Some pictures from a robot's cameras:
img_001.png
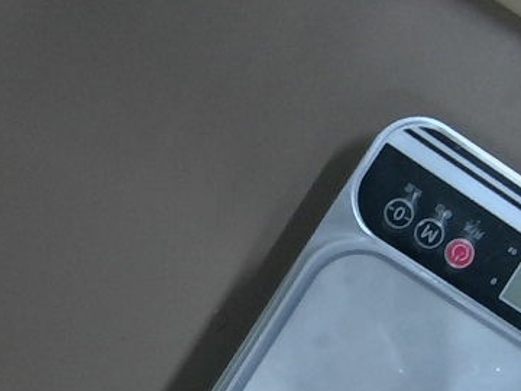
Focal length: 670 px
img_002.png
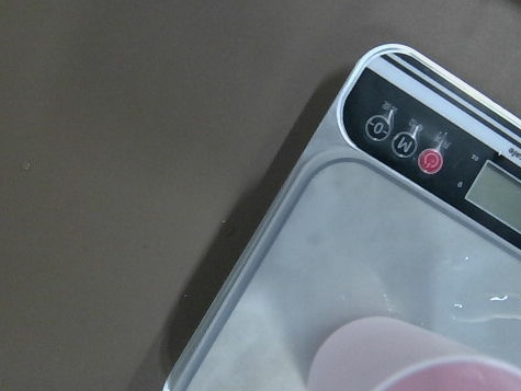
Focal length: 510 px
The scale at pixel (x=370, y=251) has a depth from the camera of 21.9 centimeters.
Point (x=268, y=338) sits 21.9 centimeters from the camera.
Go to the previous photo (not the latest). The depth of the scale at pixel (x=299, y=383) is 24.4 centimeters.
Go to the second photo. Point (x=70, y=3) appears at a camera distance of 23.9 centimeters.
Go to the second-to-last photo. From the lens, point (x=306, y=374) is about 24.4 centimeters away.
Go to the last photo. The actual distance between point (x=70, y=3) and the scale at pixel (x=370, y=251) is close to 17.8 centimeters.
